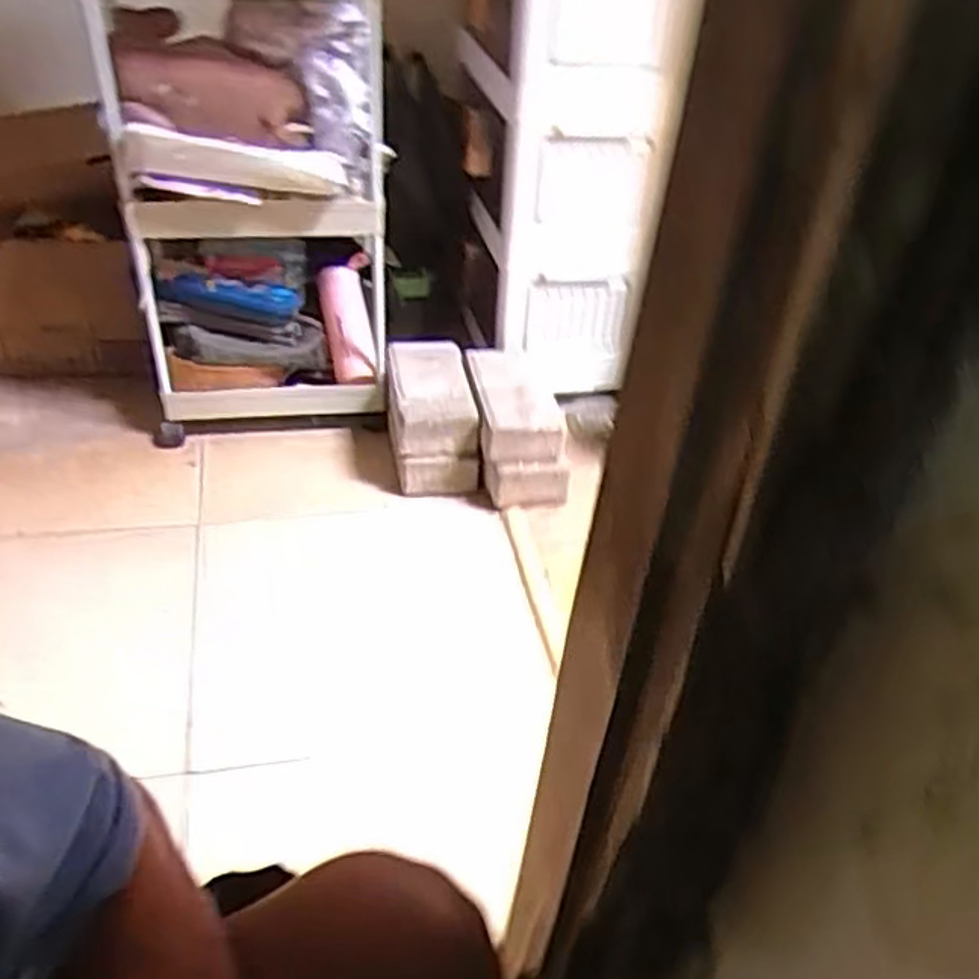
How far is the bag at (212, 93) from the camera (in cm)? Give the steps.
Endpoints: (116, 75), (306, 105)
Real size ≈ 23.9 cm
Size in the image = √((306 - 116)² + (105 - 75)²) = 192 px
Focal length ≈ 910 px
Depth = focal length × real size / size in the image = 910 × 23.9 / 192 = 113.3 cm
